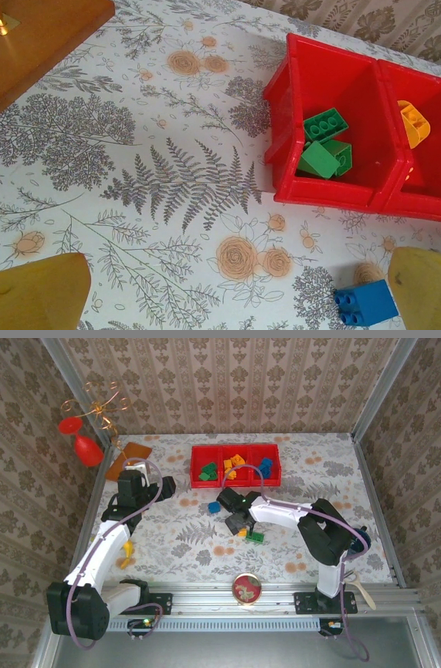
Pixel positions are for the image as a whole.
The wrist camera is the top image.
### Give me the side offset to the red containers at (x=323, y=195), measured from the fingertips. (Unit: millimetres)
88 right

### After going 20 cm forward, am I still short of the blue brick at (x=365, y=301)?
nope

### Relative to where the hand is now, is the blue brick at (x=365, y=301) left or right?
right

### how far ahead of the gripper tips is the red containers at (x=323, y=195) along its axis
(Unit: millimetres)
184

